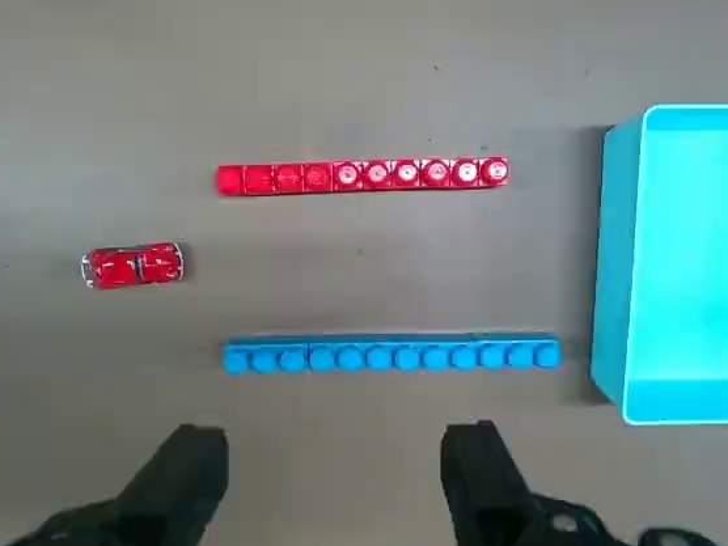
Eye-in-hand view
What's the distance to the surface at x=105, y=426 from the camera position? (Unit: centimetres)
around 62.5 centimeters
What is the depth value of the surface at x=267, y=437? (Unit: centimetres)
around 62.6 centimeters
From this vantage point, how far off is the surface at x=384, y=402? (Unit: centimetres)
around 61.7 centimeters
Checking: how far is the surface at x=449, y=70 from my camera right now? (Unit: centimetres)
around 56.1 centimeters
